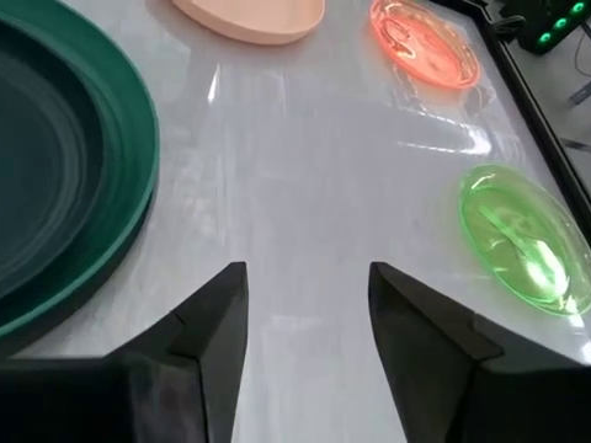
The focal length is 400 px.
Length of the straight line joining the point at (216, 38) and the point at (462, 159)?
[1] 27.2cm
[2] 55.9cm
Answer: 1
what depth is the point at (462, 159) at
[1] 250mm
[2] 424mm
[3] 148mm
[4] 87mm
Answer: 2
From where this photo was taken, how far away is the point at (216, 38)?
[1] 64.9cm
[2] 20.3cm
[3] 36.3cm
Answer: 3
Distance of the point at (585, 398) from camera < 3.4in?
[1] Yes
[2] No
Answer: 1
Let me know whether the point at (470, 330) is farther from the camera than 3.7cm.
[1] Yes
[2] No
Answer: 1
